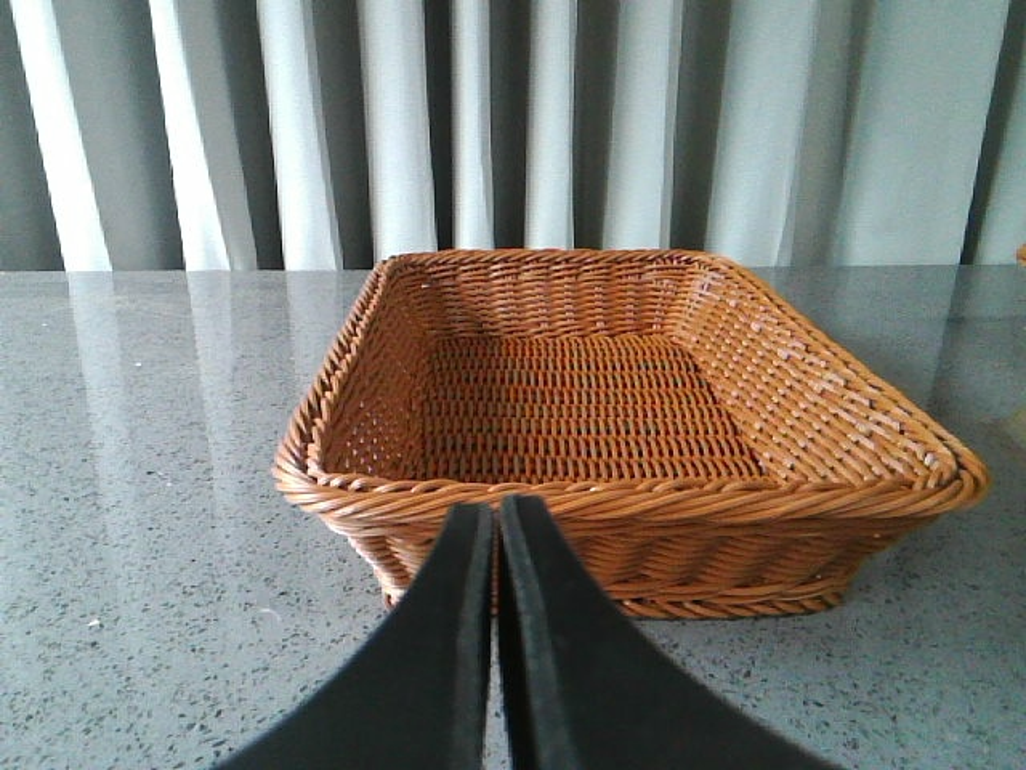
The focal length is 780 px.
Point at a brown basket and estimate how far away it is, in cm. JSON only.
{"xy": [714, 453], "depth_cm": 39.9}
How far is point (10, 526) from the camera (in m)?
0.36
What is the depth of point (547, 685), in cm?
6.9
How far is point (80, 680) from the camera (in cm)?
27.1
